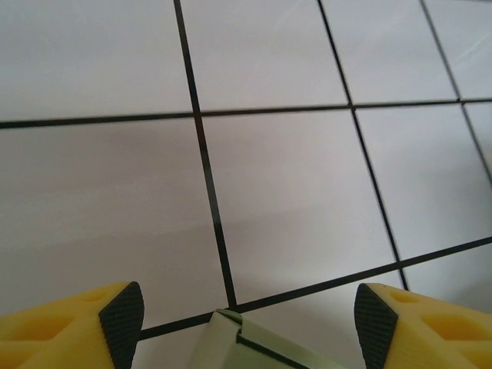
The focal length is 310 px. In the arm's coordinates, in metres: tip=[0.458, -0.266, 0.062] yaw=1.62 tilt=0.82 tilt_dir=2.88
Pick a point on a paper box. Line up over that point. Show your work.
Paper box: pixel (233, 342)
Going straight down, the gripper lands at: (213, 292)
Gap right in the image ≈ 0.009 m
Gap up in the image ≈ -0.021 m
Image right, in the arm's axes = (cos(yaw), sin(yaw)) = (cos(1.62), sin(1.62)) = (-0.049, 0.999)
Image up, in the arm's axes = (-sin(yaw), cos(yaw)) = (-0.999, -0.049)
Move = gap right × image right + gap up × image up = 0.009 × (-0.049, 0.999) + (-0.021) × (-0.999, -0.049) = (0.021, 0.010) m
New position = tip + move = (0.458, -0.266) + (0.021, 0.010) = (0.479, -0.256) m
Length of the move = √(0.021² + 0.010²) = 0.023 m
Lined up before the move (within 0.02 m)? 0.023 ≥ 0.02, so no
